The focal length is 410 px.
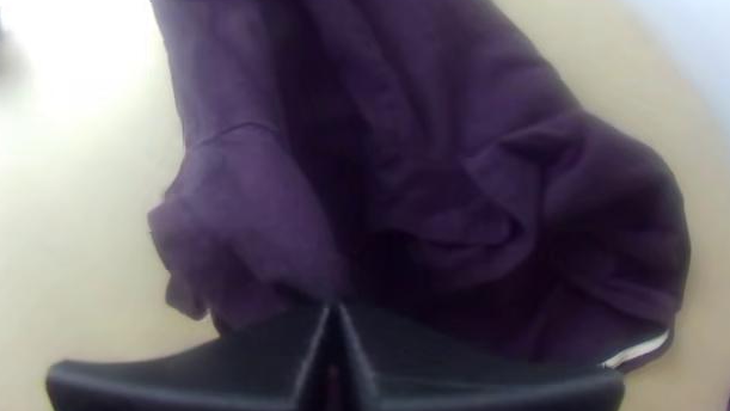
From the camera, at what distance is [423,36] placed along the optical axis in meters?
0.247

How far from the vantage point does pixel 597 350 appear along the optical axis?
22.9 centimetres

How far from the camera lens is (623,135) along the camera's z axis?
0.216m

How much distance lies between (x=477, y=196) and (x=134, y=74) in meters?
0.272

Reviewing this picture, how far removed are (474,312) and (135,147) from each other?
0.249 meters

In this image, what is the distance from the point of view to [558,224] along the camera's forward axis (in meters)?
0.218

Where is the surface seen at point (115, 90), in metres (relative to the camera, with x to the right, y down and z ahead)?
(-0.198, -0.092, 0.275)

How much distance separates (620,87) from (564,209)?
191mm

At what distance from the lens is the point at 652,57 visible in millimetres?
334

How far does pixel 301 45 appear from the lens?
24.9 centimetres

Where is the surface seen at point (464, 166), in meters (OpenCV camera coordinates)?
(0.058, -0.023, 0.236)

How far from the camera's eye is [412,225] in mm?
219

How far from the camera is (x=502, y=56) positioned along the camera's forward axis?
24.7 centimetres

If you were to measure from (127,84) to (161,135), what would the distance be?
0.065 m

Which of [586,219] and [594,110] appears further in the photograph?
[594,110]

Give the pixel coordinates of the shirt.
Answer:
(410, 117)

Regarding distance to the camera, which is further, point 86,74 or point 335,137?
point 86,74
